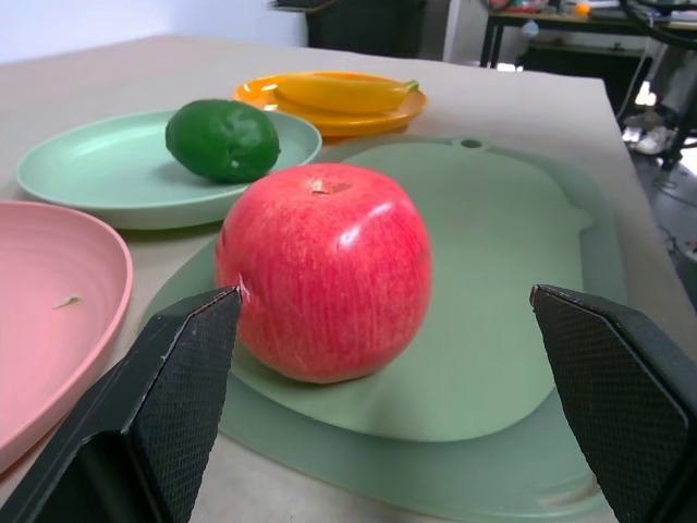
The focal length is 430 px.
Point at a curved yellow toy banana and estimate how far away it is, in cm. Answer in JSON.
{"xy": [316, 92], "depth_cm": 44.4}
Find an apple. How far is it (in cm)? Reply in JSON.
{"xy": [322, 247], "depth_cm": 12.5}
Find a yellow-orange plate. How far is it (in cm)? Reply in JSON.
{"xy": [255, 93], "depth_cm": 45.8}
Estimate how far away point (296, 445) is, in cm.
13.9
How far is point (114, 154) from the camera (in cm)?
32.2
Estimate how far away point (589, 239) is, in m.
0.25
